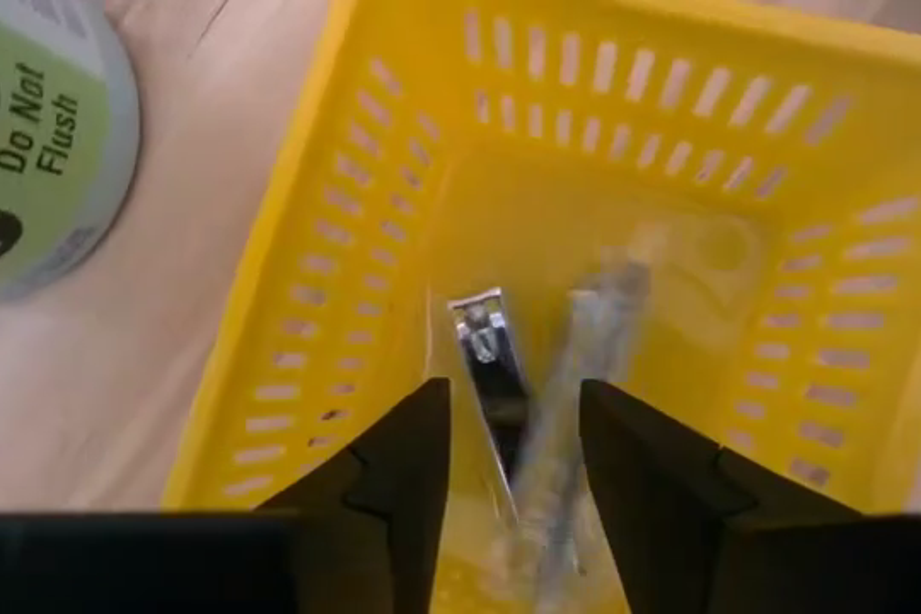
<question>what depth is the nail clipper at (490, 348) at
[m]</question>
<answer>The nail clipper at (490, 348) appears at a camera distance of 0.134 m.</answer>
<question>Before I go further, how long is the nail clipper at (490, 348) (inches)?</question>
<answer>End to end, the nail clipper at (490, 348) spans about 1.6 in.</answer>
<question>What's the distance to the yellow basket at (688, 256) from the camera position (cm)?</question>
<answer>The yellow basket at (688, 256) appears at a camera distance of 13.9 cm.</answer>
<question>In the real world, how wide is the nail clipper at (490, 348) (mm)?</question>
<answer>A grasp on the nail clipper at (490, 348) requires a jaw opening of about 12 mm.</answer>
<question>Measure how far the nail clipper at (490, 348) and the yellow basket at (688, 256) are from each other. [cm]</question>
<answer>A string stretched from the nail clipper at (490, 348) to the yellow basket at (688, 256) would measure 5.5 cm.</answer>
